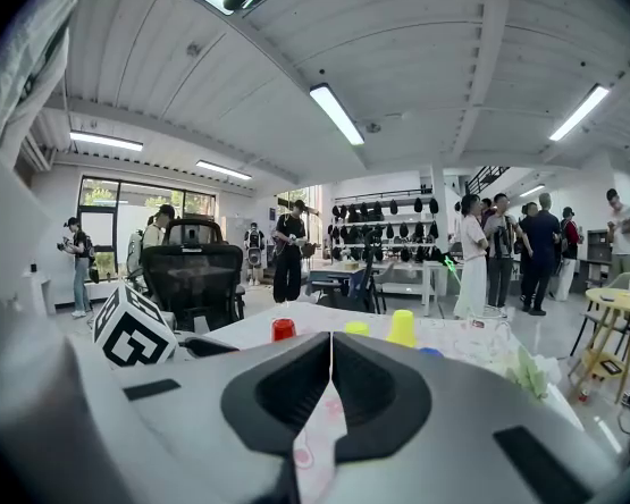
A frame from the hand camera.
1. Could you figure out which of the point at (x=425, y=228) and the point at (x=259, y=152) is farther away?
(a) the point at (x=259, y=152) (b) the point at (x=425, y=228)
a
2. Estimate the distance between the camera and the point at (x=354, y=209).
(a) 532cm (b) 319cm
b
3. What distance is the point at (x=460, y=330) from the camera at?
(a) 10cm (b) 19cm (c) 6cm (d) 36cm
d
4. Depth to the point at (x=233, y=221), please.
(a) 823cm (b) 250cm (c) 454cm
c
